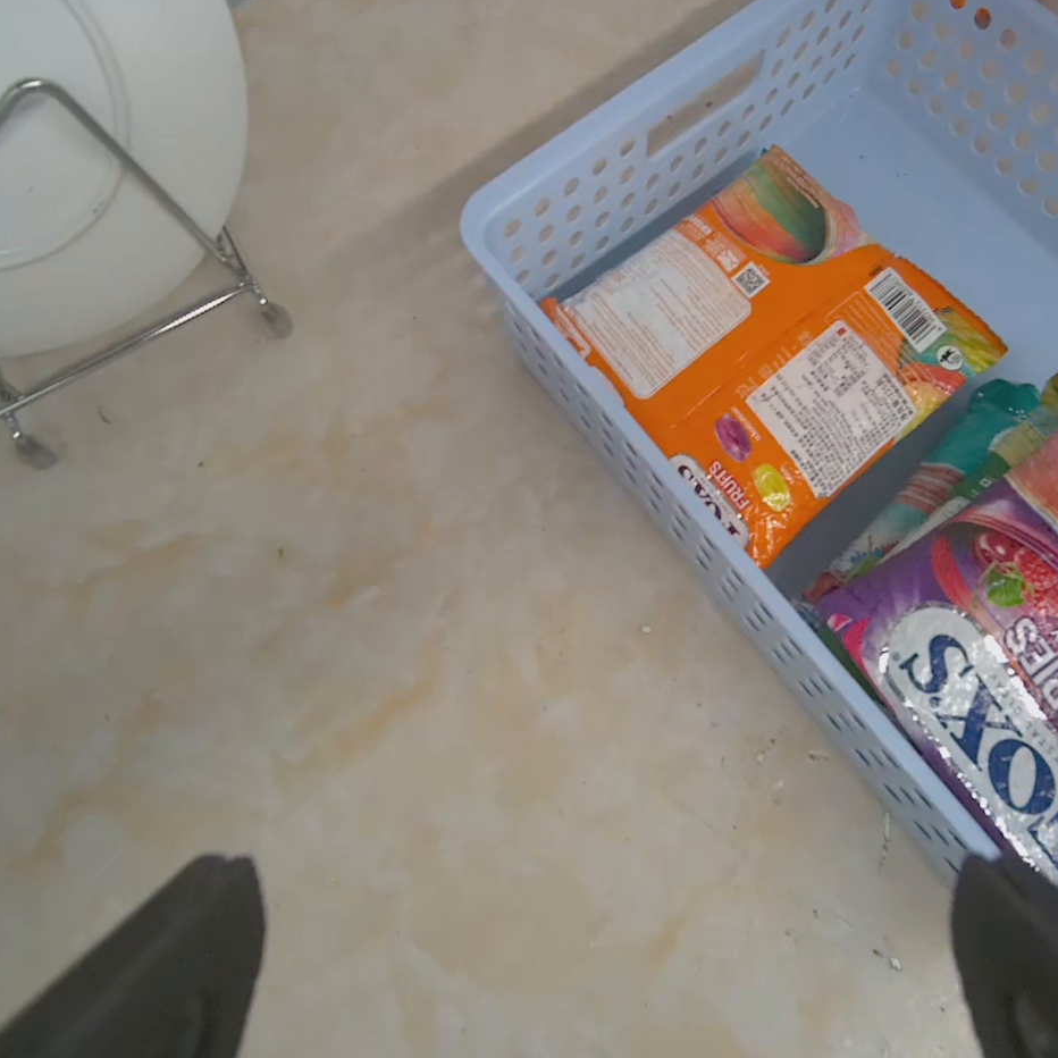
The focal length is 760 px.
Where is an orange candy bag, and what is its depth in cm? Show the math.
Pixel: (781, 344)
Opposite edges: (679, 224), (880, 454)
Size in the image = √((880 − 679)² + (454 − 224)²) = 305 px
Physical size ≈ 12.0 cm
Depth = focal length × physical size / size in the image = 760 × 12.0 / 305 = 29.9 cm
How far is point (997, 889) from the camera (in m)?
0.083
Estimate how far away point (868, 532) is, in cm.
30.4
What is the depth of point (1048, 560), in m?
0.253
